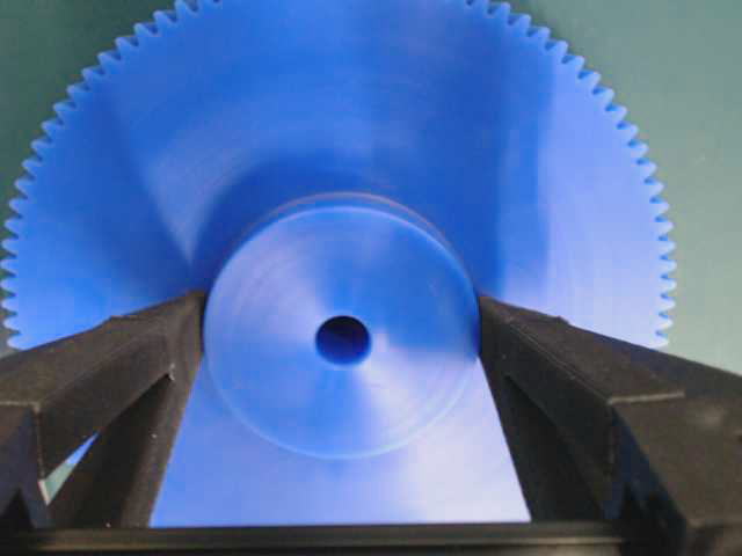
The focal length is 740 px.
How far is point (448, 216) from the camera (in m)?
0.168
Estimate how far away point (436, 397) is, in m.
0.171
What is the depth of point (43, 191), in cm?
16.4
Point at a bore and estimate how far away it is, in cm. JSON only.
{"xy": [344, 338], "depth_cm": 17.4}
